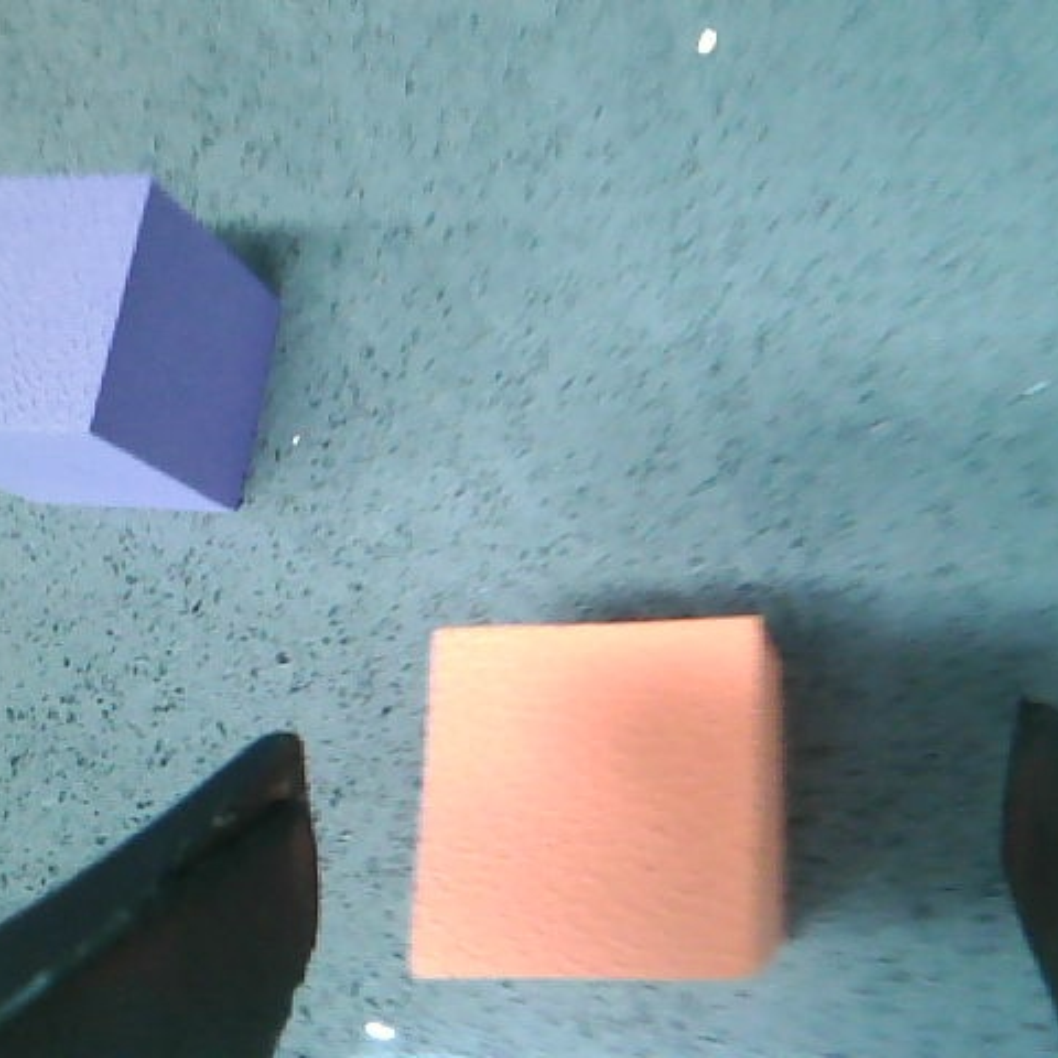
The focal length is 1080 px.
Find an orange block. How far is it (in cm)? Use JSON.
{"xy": [605, 787], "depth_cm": 18.5}
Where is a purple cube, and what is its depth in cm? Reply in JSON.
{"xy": [104, 331], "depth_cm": 22.8}
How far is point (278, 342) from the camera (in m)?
0.292
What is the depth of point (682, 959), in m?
0.175
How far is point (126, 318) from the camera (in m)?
0.232
